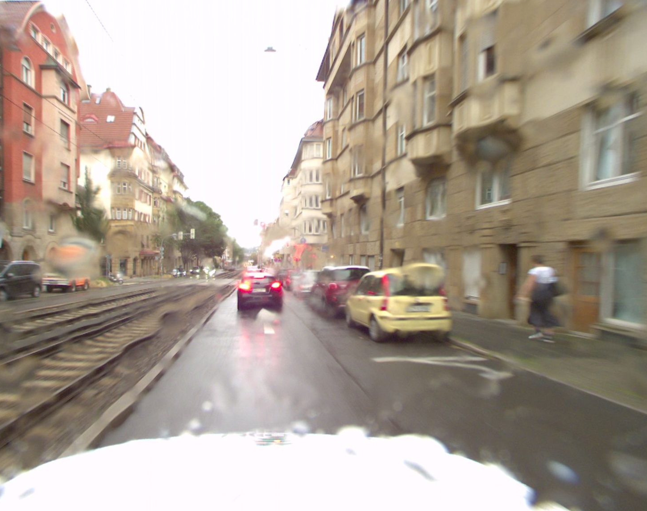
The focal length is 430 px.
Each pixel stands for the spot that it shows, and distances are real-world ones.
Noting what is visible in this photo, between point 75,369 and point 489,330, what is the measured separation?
889cm

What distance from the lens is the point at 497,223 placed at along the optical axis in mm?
13282

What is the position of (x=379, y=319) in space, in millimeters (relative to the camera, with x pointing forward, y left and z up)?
(9274, -1076, -1326)

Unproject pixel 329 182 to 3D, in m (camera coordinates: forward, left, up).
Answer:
(39.00, -0.16, 6.34)

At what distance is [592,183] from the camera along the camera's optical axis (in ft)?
33.5

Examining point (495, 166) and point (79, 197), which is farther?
point (79, 197)

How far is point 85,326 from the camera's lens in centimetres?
1032

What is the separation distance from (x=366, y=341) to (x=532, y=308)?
333 centimetres

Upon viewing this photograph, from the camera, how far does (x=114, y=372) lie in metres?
6.11

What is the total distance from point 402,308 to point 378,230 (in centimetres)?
1568

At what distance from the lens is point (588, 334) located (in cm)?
1009

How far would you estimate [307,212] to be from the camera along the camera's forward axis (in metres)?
56.2

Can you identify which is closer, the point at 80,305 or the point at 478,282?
the point at 478,282

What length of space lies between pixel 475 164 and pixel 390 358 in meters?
8.74

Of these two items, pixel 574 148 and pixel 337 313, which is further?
pixel 337 313

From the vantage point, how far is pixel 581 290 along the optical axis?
10493 millimetres

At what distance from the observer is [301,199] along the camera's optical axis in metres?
57.8

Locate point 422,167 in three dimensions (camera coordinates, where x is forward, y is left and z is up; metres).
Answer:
(18.34, -3.73, 3.45)

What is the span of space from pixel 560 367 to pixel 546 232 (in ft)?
16.2

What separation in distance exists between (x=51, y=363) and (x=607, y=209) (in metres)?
10.7

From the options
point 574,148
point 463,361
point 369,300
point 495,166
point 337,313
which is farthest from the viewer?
point 337,313

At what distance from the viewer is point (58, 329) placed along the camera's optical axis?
9.38m

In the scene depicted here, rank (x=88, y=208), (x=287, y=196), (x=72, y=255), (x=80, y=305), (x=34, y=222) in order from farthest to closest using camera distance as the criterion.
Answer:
1. (x=287, y=196)
2. (x=72, y=255)
3. (x=88, y=208)
4. (x=34, y=222)
5. (x=80, y=305)
